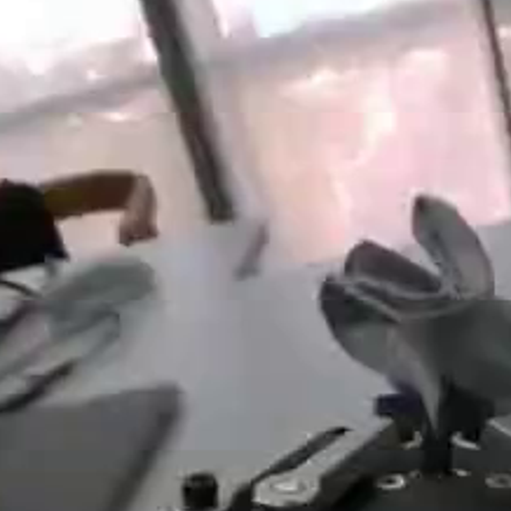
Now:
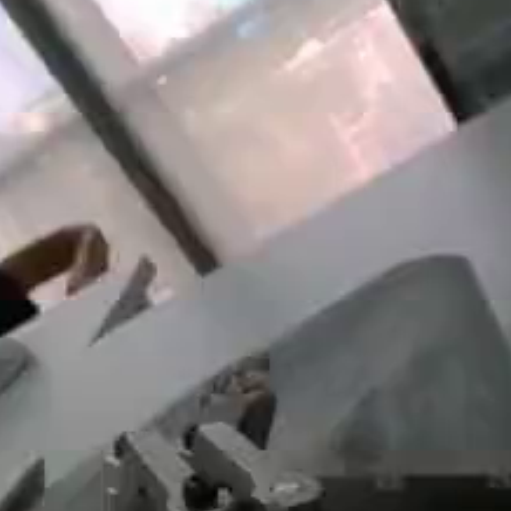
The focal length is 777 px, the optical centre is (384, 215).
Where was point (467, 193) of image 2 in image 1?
out of view
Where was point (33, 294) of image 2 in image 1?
[56, 221]
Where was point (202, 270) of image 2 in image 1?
hidden
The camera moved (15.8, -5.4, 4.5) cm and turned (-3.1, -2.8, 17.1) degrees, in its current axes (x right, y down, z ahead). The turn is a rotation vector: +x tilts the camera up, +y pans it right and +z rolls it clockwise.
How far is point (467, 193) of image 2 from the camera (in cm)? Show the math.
Match in image 1: out of view, so can't triangulate
Estimated depth ≈ 45.6 cm
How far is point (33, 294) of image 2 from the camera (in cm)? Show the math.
Match in image 1: (56, 221)
Lens distortion: small
With the camera's turn undone = (56, 221) rotated by (3.1, 2.8, -17.1) degrees = (110, 269)
Shift in x = 110 − 33 = 77 px
Pixels from centre = 110 − 384 = -274 px
Depth = (focal length × move right − pixels from centre × move ahead) / shift = (777 × 15.8 − (-274) × 4.5) / 77 = (12276.6 − (-1233)) / 77 = 13509.6 / 77 = 175.4 cm
